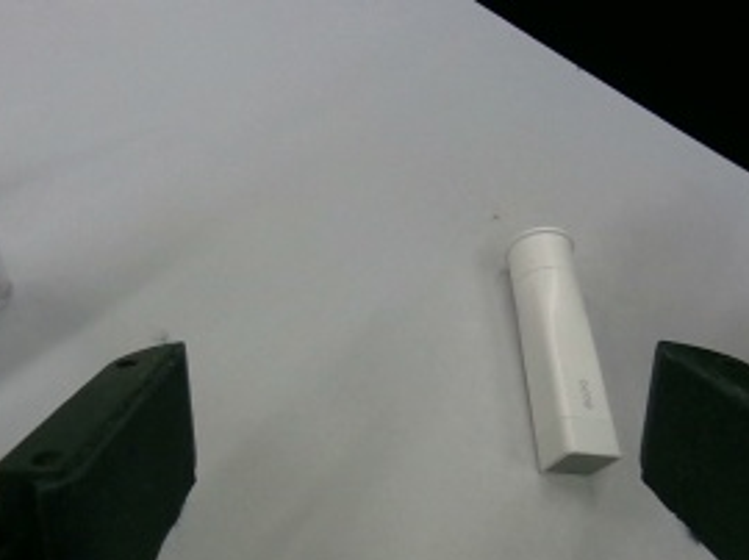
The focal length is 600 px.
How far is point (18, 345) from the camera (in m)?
0.179
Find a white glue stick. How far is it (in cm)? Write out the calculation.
Location: (578, 450)
Edges: (526, 359), (591, 344)
Size in pixels = sqrt((591 - 526)**2 + (359 - 344)**2) = 67 px
True size ~ 2.2 cm
Depth = focal length * true size / size in pixels = 600 * 2.2 / 67 = 19.7 cm
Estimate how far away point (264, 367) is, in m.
0.195
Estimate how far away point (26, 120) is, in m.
0.230
